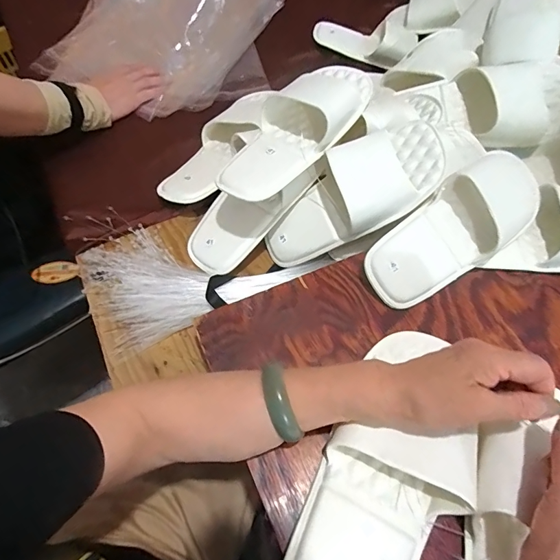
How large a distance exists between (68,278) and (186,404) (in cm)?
49.0

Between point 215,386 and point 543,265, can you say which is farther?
point 543,265

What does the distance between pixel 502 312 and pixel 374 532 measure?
0.263m

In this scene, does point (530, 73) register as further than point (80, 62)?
No

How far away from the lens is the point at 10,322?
2.143 ft

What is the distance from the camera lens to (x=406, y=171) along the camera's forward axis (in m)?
0.446

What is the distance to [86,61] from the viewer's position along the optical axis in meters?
0.714

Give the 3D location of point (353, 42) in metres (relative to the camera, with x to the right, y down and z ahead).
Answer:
(0.139, -0.453, 0.752)

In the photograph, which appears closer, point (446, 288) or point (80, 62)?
point (446, 288)

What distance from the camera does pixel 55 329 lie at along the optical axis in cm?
67.8

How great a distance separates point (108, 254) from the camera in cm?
50.0

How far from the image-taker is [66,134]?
1.922 feet

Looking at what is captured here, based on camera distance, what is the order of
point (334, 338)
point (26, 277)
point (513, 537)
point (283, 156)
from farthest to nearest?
1. point (26, 277)
2. point (283, 156)
3. point (334, 338)
4. point (513, 537)

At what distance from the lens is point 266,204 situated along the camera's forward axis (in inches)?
19.55

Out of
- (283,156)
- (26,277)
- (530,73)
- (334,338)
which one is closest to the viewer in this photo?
(334,338)

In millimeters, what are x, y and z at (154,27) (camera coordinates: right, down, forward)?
(-240, -484, 757)

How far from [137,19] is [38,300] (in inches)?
22.44

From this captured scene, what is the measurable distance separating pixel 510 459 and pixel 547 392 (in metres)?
0.064

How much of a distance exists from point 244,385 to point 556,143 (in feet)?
1.714

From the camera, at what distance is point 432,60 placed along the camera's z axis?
1.964 feet

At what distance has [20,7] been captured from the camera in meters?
1.321

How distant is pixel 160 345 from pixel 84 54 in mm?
590

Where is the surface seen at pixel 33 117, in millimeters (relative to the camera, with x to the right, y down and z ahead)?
(-332, -218, 531)
